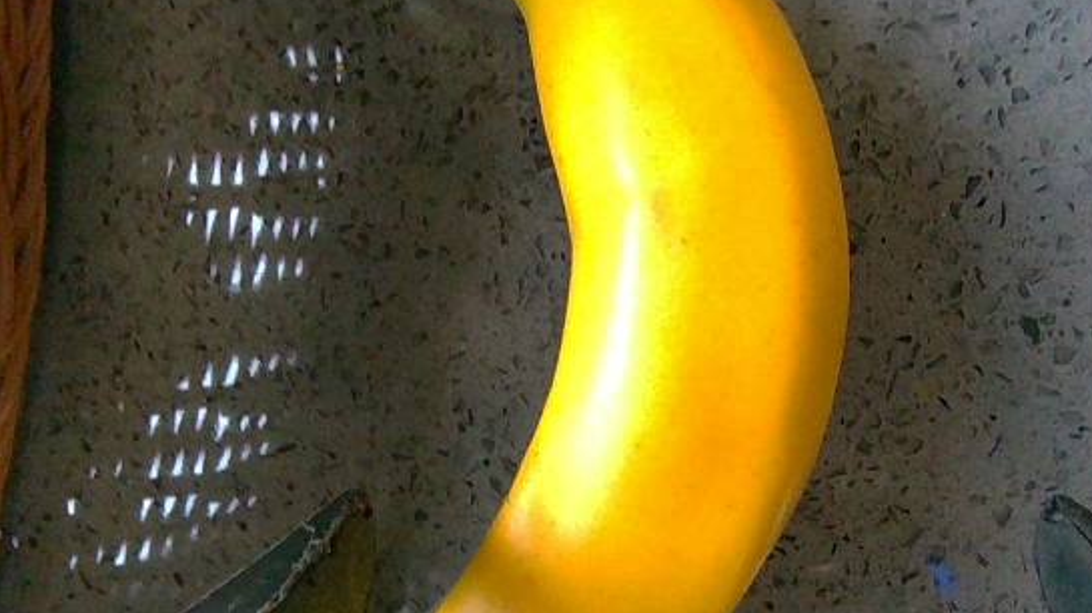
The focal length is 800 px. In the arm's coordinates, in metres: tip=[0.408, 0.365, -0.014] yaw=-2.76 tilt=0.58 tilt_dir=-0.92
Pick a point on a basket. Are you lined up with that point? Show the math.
Basket: at (13, 257)
Spot straight below the gripper: (701, 516)
Error right in the picture ≈ -0.117 m
Error up in the picture ≈ 0.036 m
Picture right, in the arm's axes = (cos(yaw), sin(yaw)) = (cos(-2.76), sin(-2.76)) = (-0.928, -0.372)
Picture up, in the arm's axes = (-sin(yaw), cos(yaw)) = (0.372, -0.928)
Move = error right · picture right + error up · picture up = -0.117 · (-0.928, -0.372) + 0.036 · (0.372, -0.928) = (0.122, 0.010) m
New position = tip + move = (0.408, 0.365) + (0.122, 0.010) = (0.530, 0.375) m
Distance to move = √(0.122² + 0.010²) = 0.122 m
Lined up (within 0.02 m)? 0.122 ≥ 0.02, so no
